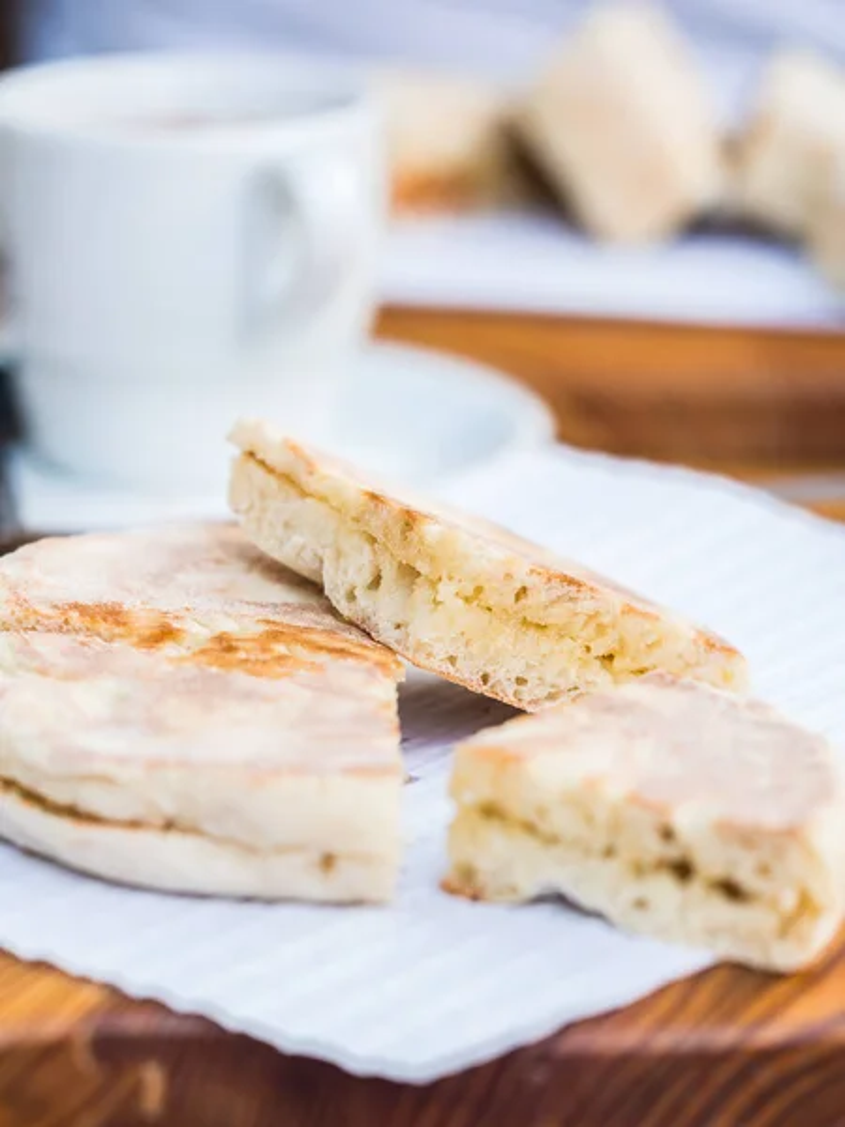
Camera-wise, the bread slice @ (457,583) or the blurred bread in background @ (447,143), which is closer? The bread slice
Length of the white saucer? Roughly 12.7 cm
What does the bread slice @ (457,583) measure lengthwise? Roughly 9.7 cm
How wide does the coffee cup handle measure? Roughly 2.6 cm
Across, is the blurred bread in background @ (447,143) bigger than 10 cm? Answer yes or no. No
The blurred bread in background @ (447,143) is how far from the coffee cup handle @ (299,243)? Roughly 31.3 cm
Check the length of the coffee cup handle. Roughly 4.1 cm
